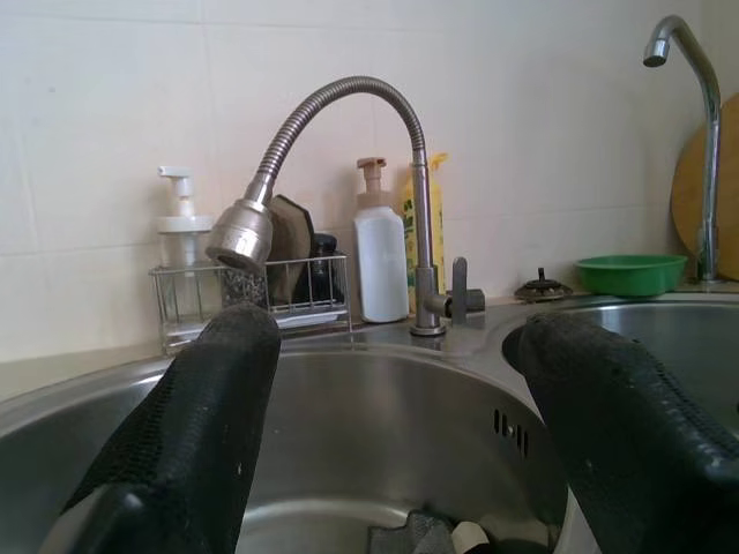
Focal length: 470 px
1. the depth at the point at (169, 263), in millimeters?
Around 483 millimeters.
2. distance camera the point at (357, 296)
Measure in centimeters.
Around 54.3 centimeters.
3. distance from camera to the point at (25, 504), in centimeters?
Around 31.9 centimeters.
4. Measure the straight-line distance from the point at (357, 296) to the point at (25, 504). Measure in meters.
Around 0.339 meters.
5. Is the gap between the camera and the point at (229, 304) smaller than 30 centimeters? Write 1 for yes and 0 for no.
0
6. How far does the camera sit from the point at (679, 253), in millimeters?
Around 758 millimeters.
